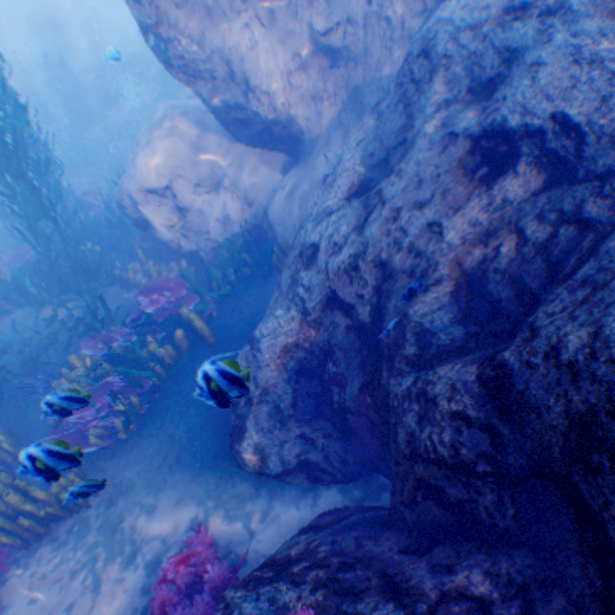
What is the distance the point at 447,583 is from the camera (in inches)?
147

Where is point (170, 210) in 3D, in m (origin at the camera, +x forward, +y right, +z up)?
(11.13, -2.68, 1.79)

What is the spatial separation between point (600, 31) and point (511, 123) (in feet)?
3.25

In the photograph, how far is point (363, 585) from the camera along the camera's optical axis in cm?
406

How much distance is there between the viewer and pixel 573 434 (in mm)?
3165

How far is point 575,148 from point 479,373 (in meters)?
2.34

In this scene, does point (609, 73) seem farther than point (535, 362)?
Yes

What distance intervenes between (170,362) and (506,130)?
5.78 m

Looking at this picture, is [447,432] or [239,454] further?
[239,454]

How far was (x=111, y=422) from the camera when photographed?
7.96m

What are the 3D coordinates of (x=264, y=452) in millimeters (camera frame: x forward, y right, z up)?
(6452, -525, -1823)

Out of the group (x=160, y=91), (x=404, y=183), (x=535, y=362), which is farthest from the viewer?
(x=160, y=91)

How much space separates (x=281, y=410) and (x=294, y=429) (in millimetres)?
310

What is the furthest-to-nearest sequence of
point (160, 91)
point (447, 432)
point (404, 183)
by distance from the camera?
point (160, 91), point (404, 183), point (447, 432)

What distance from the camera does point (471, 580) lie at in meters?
3.71

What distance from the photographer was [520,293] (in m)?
4.74

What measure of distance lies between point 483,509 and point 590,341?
166 cm

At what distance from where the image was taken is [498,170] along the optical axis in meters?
5.38

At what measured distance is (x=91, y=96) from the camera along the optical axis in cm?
2524

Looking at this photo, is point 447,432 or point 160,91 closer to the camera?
point 447,432

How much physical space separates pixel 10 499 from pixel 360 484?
4770 millimetres

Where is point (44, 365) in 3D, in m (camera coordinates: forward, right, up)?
(9.74, -4.71, -1.11)

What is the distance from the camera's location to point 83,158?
2166 centimetres
